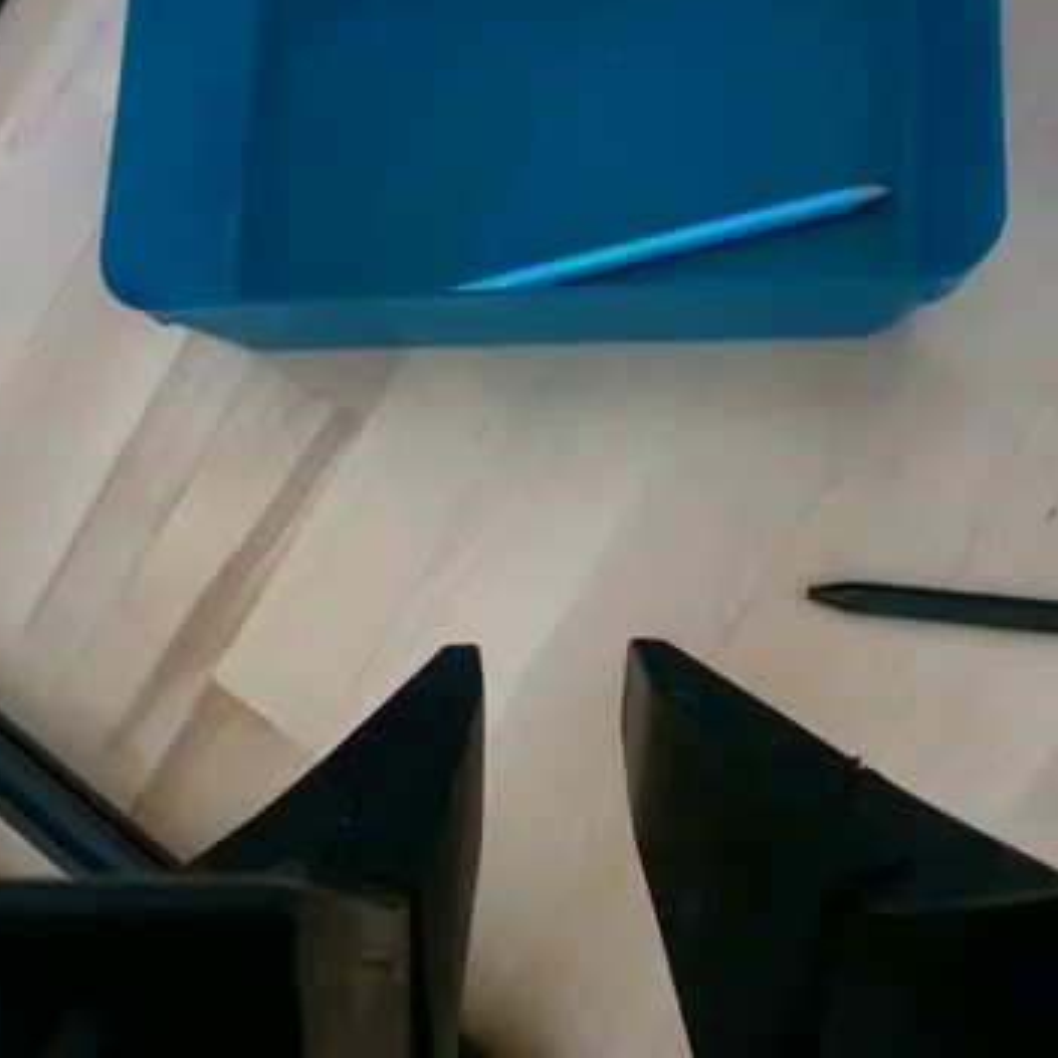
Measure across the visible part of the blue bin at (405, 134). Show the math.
Physical span ≈ 25.7 cm
Edge pixels: (113, 161), (1002, 161)
Apparent span = 1002 − 113 = 889 px
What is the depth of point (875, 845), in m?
0.061
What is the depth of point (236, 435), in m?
0.359
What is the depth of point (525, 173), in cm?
34.3
